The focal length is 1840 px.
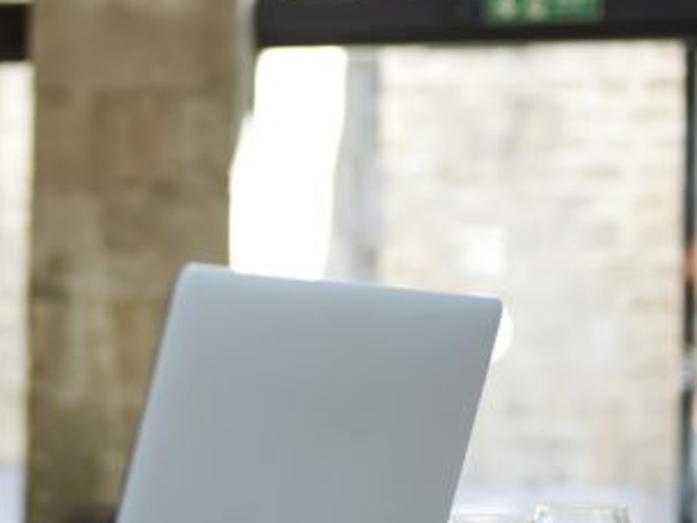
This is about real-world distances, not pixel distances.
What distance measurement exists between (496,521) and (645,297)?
11.9 feet

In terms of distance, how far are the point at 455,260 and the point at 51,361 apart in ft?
3.67

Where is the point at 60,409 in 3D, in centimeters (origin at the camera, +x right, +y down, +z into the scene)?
(-77, 40, 490)

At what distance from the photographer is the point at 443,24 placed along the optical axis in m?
5.00

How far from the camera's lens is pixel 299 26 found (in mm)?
5026

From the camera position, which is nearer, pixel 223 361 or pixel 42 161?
pixel 223 361

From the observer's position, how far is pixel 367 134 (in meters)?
5.06

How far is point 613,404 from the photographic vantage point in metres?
4.93

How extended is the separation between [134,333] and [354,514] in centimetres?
380

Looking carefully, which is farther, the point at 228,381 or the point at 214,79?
the point at 214,79

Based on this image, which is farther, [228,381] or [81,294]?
[81,294]

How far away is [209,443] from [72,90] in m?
4.13

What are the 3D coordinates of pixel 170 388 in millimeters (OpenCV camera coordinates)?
(-85, 61, 875)

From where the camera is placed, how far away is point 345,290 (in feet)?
3.32

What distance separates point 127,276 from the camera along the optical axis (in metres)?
4.86

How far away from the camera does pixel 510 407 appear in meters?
4.98

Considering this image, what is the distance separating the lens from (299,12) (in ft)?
16.5

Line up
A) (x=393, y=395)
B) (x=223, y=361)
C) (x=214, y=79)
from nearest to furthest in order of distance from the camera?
1. (x=223, y=361)
2. (x=393, y=395)
3. (x=214, y=79)

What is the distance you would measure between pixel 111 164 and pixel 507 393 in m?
1.22

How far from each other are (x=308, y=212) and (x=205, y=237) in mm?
373

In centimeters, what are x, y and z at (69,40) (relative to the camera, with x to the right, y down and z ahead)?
(-75, -60, 497)

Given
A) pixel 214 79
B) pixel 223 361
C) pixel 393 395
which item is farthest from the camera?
pixel 214 79

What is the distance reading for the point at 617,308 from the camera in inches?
194
